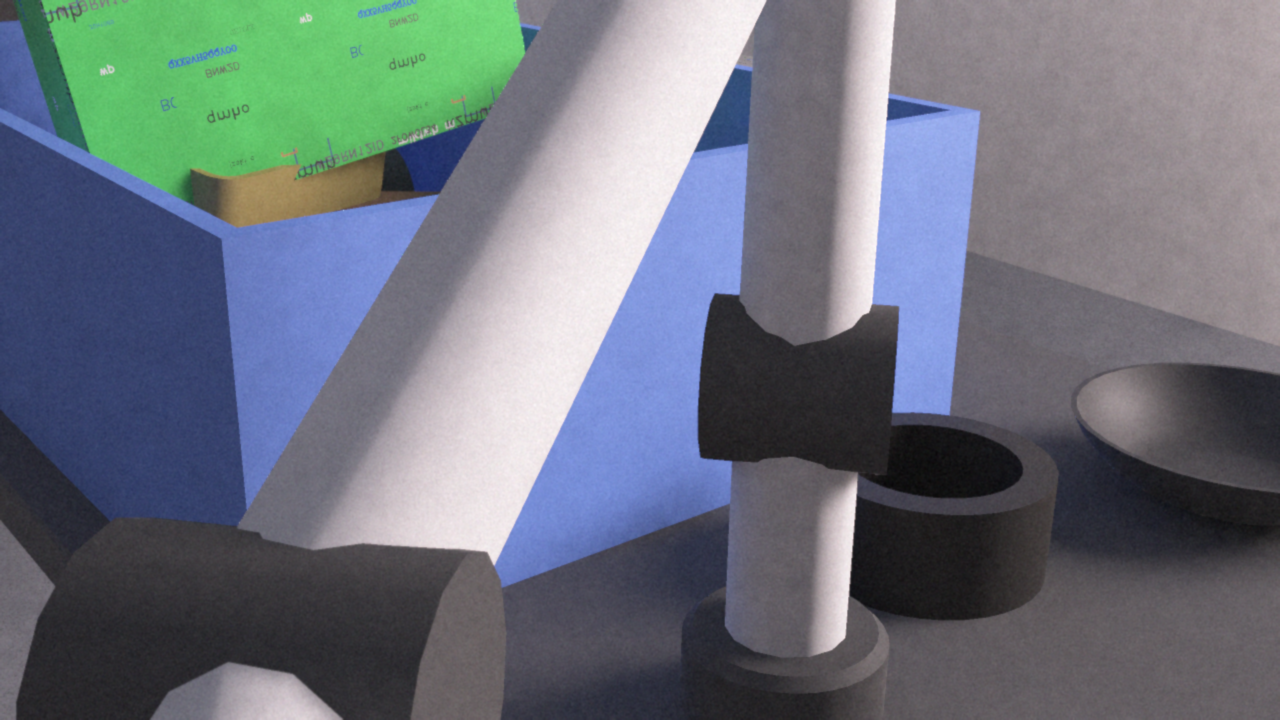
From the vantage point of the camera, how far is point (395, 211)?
1.657ft

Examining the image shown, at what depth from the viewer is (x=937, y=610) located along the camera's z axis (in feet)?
1.87

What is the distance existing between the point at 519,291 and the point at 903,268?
1.543 ft

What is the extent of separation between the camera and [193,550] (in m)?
0.22

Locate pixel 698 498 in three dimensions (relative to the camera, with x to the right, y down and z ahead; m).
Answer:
(0.027, 0.064, 0.652)

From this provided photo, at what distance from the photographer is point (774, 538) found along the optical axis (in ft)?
1.53

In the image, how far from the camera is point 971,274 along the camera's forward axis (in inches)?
147.19

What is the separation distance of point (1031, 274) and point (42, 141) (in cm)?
340.7

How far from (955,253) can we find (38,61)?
1.667ft

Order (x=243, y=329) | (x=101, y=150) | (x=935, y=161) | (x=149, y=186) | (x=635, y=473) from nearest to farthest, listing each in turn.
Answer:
(x=243, y=329)
(x=149, y=186)
(x=635, y=473)
(x=935, y=161)
(x=101, y=150)

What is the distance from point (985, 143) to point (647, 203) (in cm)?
370.2

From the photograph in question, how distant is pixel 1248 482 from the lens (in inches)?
27.11

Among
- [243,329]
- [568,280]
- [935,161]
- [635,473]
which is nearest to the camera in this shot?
[568,280]

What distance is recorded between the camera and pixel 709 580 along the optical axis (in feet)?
1.96

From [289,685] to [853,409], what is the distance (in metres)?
0.26

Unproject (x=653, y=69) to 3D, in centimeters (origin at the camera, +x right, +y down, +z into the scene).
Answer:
(0.3, -6.1, 29.3)

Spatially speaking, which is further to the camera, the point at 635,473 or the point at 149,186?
the point at 635,473

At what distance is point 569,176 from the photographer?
0.27 metres

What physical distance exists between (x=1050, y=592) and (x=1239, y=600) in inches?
3.09

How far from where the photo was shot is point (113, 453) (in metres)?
0.61

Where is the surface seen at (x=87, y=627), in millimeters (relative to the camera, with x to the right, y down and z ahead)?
(-84, 41, 212)

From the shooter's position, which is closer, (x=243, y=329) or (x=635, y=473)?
(x=243, y=329)

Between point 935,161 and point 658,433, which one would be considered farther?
point 935,161
